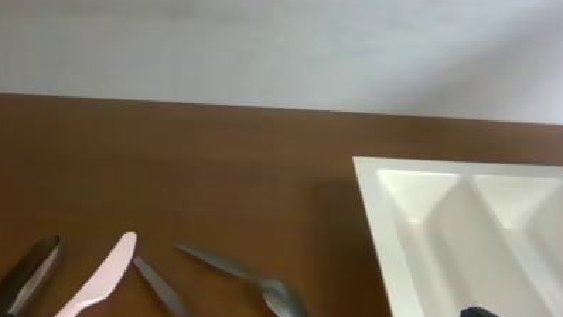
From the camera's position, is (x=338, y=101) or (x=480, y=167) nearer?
(x=480, y=167)

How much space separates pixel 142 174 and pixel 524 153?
0.428 metres

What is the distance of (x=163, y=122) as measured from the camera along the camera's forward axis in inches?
22.33

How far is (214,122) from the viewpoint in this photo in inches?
22.66

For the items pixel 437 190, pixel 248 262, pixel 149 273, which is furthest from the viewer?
pixel 437 190

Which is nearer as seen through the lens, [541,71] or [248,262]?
[248,262]

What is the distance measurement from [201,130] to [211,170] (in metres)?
0.094

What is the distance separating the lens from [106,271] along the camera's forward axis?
1.089 feet

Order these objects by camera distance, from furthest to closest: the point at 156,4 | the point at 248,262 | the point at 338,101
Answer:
the point at 338,101
the point at 156,4
the point at 248,262

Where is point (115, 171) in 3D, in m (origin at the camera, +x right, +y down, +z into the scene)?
(-0.172, 0.014, 0.460)

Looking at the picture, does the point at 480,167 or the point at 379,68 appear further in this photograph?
the point at 379,68

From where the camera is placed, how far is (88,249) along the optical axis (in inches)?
13.94

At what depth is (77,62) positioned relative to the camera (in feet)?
1.978

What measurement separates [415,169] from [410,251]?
0.232 ft

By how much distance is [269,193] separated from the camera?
445mm

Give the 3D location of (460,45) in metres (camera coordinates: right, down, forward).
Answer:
(0.215, -0.136, 0.581)

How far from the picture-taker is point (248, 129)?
565 mm

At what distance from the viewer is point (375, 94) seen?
615 mm

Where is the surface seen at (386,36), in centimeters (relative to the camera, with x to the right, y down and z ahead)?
(12.7, -14.9, 57.8)

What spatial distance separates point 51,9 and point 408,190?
48.7 centimetres

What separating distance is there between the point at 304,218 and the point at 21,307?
9.22 inches

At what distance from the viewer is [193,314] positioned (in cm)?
30.7

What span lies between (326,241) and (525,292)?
0.147m
